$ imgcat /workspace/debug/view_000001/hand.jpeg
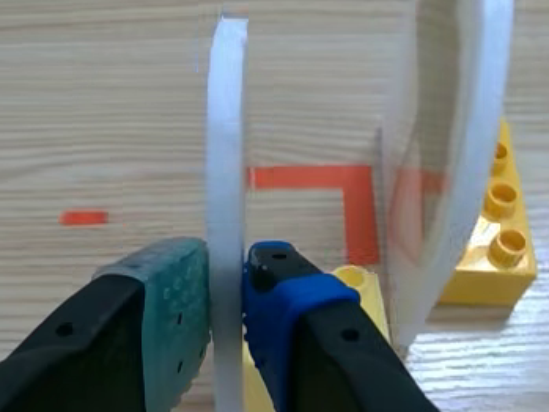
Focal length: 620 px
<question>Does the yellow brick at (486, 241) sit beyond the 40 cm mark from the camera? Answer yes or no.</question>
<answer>No.</answer>
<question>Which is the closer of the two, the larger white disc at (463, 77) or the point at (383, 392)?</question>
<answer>The point at (383, 392).</answer>
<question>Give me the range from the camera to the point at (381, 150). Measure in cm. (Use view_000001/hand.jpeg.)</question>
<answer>21.8 cm.</answer>
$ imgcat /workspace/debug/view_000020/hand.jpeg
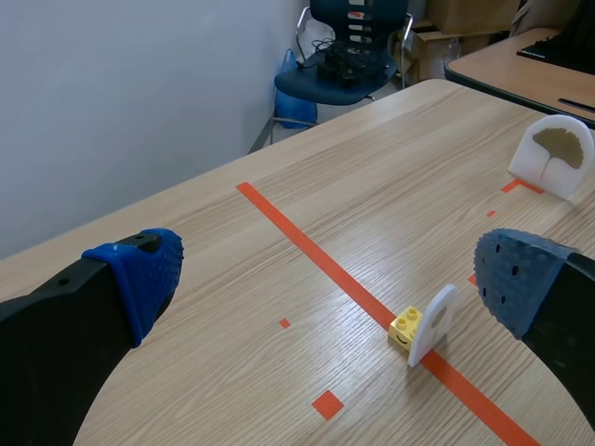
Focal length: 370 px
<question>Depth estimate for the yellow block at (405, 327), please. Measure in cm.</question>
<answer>33.8 cm.</answer>
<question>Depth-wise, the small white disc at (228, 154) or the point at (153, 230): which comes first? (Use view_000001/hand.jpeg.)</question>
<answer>The small white disc at (228, 154).</answer>
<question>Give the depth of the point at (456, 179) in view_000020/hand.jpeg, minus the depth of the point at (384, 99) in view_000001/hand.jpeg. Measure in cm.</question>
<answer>30.0 cm.</answer>
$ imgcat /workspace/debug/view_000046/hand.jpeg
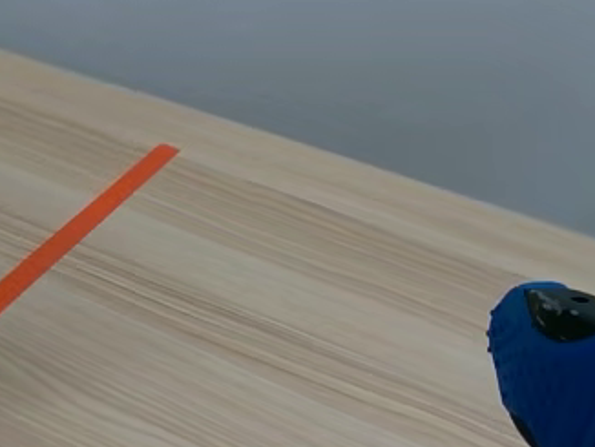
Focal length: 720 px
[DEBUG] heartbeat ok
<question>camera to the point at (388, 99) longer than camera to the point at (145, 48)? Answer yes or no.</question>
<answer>Yes.</answer>
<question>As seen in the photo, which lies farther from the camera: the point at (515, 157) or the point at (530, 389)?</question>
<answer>The point at (515, 157).</answer>
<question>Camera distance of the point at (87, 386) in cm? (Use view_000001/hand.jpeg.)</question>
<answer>8.5 cm.</answer>
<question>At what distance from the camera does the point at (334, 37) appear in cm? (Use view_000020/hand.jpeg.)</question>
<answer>172.4 cm.</answer>
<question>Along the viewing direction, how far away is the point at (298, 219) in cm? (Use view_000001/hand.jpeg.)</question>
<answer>20.2 cm.</answer>
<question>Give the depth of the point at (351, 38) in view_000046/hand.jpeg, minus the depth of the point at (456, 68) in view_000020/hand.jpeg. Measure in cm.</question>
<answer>27.5 cm.</answer>
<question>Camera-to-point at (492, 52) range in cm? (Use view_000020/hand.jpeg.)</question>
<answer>89.0 cm.</answer>
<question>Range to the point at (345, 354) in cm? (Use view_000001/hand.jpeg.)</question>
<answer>8.3 cm.</answer>
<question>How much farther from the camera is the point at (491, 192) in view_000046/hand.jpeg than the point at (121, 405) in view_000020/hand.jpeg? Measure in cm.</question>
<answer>107.0 cm.</answer>
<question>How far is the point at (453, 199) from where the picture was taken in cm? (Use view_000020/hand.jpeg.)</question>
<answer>49.7 cm.</answer>
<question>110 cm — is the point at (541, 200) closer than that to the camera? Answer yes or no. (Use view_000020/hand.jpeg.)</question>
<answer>Yes.</answer>
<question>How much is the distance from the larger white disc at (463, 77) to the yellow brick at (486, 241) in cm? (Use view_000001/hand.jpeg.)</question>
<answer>6.5 cm.</answer>
